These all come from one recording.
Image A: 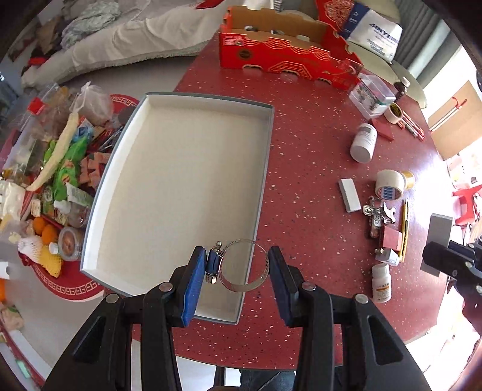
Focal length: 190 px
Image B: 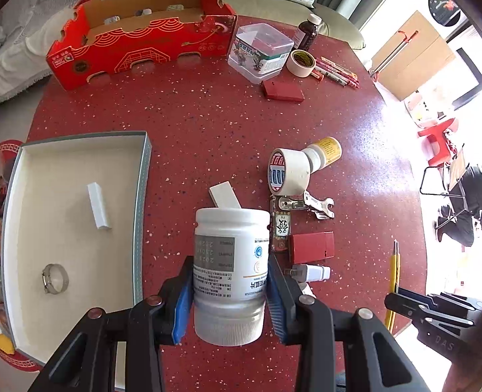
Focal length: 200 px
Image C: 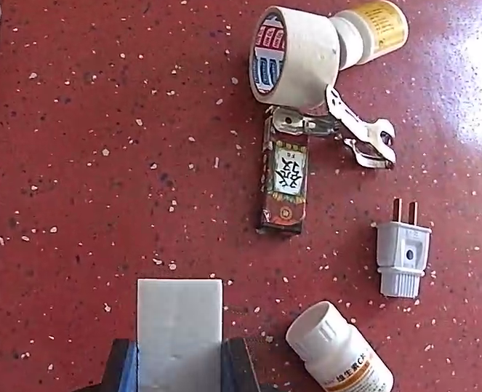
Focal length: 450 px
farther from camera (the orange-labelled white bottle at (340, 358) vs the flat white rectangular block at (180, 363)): orange-labelled white bottle
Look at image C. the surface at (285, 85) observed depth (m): 0.214
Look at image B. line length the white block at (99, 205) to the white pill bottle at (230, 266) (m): 0.164
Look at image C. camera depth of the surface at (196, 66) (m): 0.243
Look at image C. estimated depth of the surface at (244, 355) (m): 0.109
